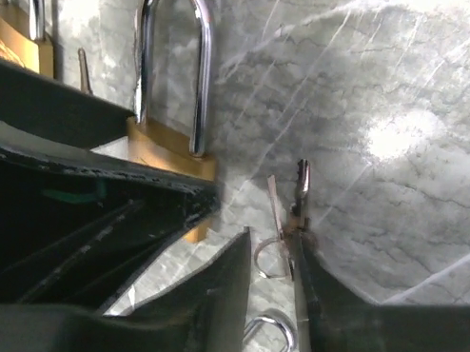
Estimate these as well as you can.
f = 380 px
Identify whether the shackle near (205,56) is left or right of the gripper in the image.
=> Left, no doubt.
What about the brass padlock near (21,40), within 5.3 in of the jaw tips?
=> no
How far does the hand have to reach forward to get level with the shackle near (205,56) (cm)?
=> Around 5.8 cm to go.
